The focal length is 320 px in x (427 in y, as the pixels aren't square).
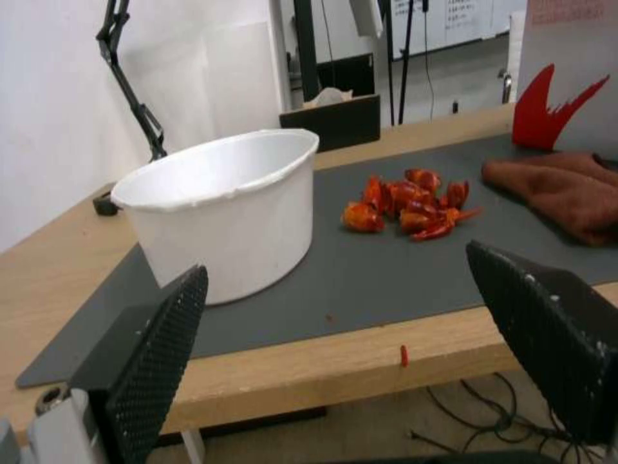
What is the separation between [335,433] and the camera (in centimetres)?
106.9

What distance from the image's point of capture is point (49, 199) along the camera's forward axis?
0.822 metres

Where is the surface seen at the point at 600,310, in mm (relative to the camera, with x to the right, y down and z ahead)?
(67, 13, 73)

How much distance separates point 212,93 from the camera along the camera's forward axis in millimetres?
760

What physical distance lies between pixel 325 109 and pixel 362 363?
0.532 m

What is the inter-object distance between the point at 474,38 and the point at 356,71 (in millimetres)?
813

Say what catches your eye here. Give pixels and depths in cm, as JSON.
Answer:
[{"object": "container", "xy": [224, 207], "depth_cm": 27.0}]

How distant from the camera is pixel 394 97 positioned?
2.408 metres

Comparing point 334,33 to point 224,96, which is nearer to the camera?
point 224,96

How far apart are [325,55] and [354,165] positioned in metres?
2.044

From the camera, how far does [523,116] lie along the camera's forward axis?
0.514 meters

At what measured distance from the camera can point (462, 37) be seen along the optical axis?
7.051 feet

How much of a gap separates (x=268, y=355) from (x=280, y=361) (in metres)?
0.012

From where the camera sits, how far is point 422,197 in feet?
1.234

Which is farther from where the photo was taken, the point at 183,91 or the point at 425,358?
the point at 183,91

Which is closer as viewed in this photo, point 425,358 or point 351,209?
point 425,358

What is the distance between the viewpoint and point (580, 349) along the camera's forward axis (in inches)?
2.69

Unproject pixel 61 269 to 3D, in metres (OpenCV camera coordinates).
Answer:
(-0.334, 0.036, 0.424)
